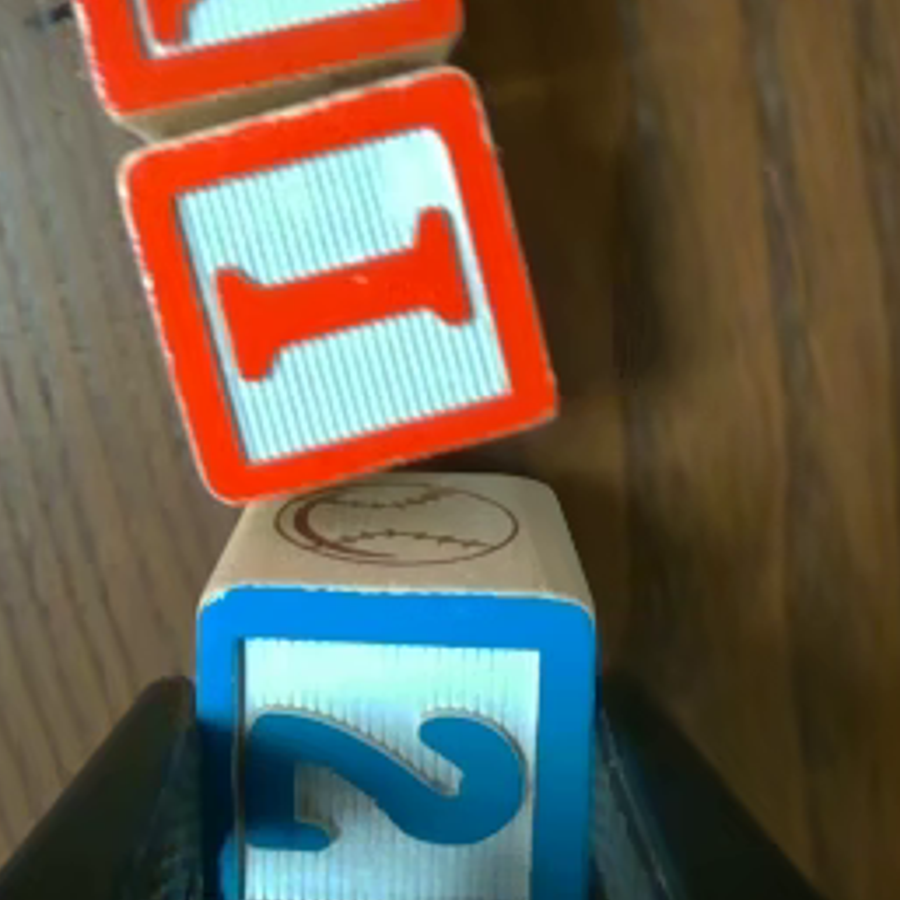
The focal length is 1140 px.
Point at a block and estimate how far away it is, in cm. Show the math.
Pixel: (397, 614)
Edges: (201, 716), (590, 716)
Apparent size = 590 − 201 = 389 px
Real size ≈ 2.8 cm
Depth = focal length × real size ÷ apparent size = 1140 × 2.8 ÷ 389 = 8.2 cm
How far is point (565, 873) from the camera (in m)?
0.065
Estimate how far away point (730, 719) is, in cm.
12.3
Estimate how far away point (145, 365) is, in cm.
11.9
